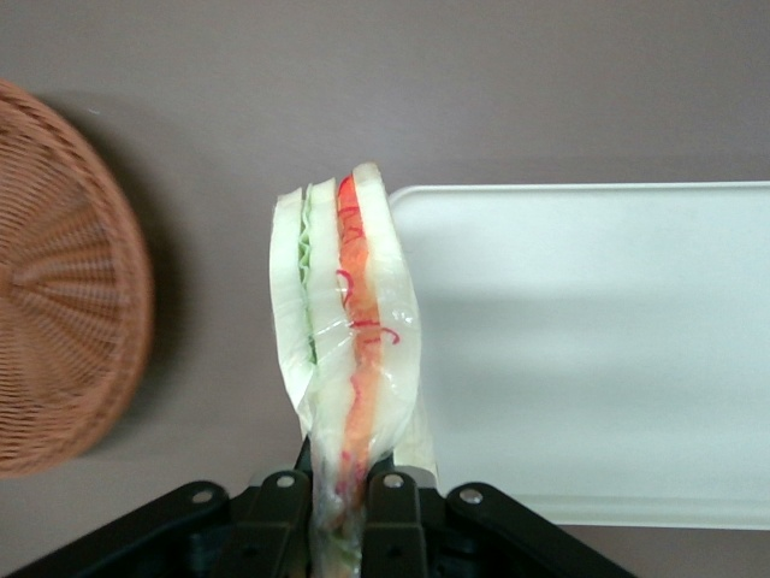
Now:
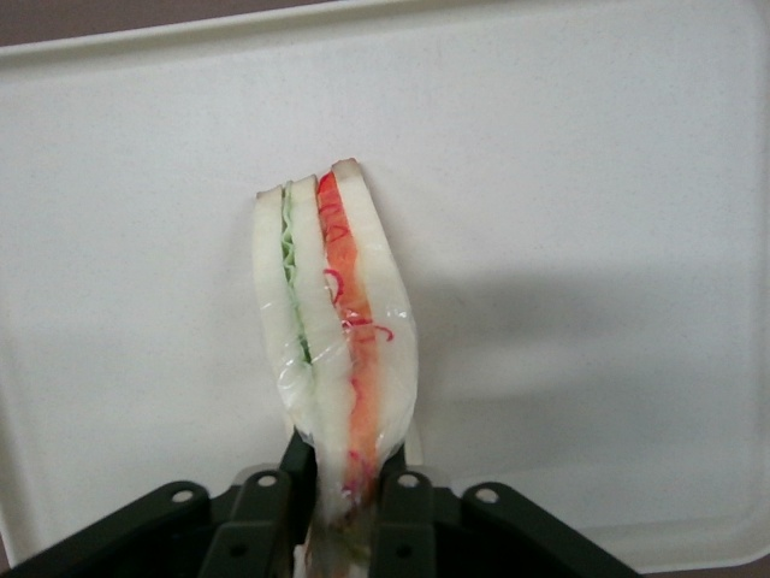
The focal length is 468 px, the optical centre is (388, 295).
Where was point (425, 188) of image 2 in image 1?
[671, 285]
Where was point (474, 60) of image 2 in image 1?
[715, 216]
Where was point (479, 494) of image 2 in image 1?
on the gripper
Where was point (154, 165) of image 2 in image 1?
[511, 253]
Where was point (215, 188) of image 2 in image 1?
[545, 270]
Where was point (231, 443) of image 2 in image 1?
[519, 422]
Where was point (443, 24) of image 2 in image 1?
[700, 194]
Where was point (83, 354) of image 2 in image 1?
[440, 358]
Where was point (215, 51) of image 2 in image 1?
[563, 193]
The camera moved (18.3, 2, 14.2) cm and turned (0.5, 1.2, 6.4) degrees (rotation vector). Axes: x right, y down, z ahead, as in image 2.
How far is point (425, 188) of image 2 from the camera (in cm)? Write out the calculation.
Match in image 1: (671, 285)
Lens distortion: small
Without the rotation = (671, 285) rotated by (-0.5, -1.2, -6.4) degrees = (655, 259)
Disparity in x = 655 − 425 = 230 px
Pixels from centre = 655 − 388 = 267 px
Depth = (focal length × move right − pixels from centre × move ahead) / disparity = (468 × 18.3 − 267 × 14.2) / 230 = (8564.4 − 3791.4) / 230 = 4773 / 230 = 20.8 cm
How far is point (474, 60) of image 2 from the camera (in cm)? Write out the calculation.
Match in image 1: (715, 216)
Lens distortion: small
Without the rotation = (715, 216) rotated by (-0.5, -1.2, -6.4) degrees = (690, 186)
Disparity in x = 690 − 474 = 216 px
Pixels from centre = 690 − 388 = 302 px
Depth = (focal length × move right − pixels from centre × move ahead) / disparity = (468 × 18.3 − 302 × 14.2) / 216 = (8564.4 − 4288.4) / 216 = 4276 / 216 = 19.8 cm
